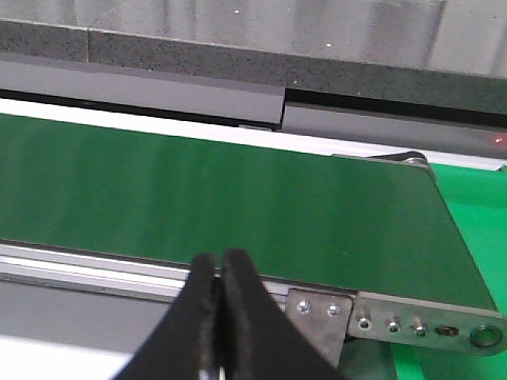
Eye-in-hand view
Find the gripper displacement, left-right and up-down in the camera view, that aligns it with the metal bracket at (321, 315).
Slide 5.2 cm right and 10.8 cm down.
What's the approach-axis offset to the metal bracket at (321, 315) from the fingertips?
13.1 cm.
